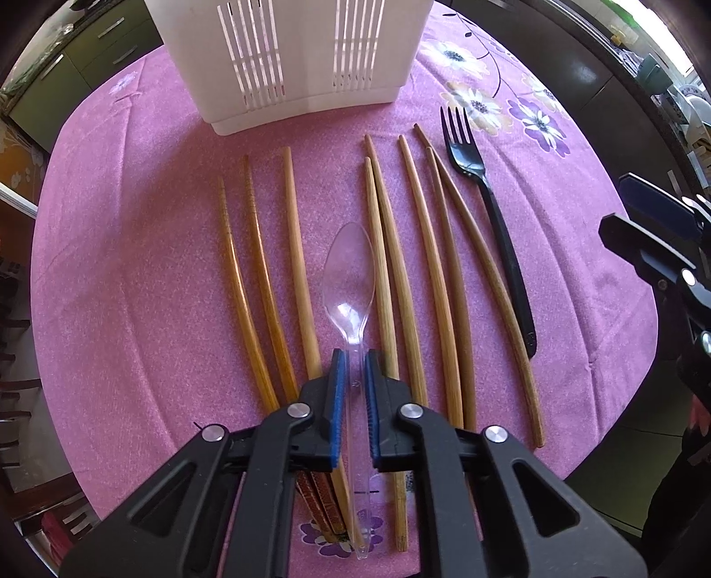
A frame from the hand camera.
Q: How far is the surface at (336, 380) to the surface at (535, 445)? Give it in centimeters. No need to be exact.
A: ~15 cm
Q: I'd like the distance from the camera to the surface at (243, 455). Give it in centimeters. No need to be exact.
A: ~6 cm
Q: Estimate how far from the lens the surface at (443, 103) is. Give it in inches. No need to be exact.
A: ~6 in
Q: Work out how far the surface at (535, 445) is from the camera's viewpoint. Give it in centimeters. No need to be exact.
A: ~13 cm
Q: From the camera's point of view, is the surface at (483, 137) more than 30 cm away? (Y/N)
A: N
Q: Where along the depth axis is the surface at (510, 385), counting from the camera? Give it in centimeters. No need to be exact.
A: ~14 cm
